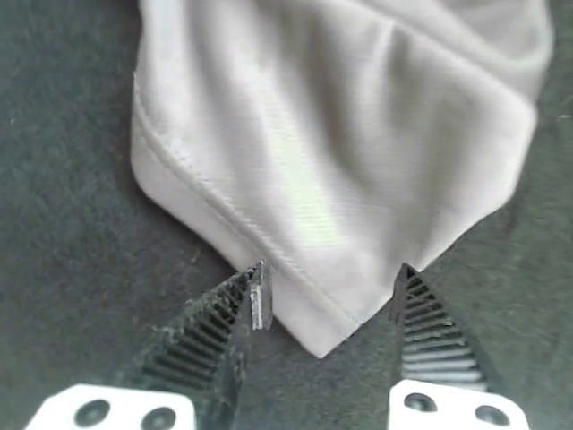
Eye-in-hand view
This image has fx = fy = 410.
line length pixel (416, 48) to pixel (536, 89) (centimeters): 4.0
camera depth of the grey shirt seen at (304, 170) (centimeters): 14.2
pixel (232, 99) camera range (centimeters): 13.7
depth of pixel (336, 18) (centimeters): 12.5
pixel (192, 105) camera distance (centimeters): 13.9
camera range to pixel (534, 356) (centimeters): 14.8
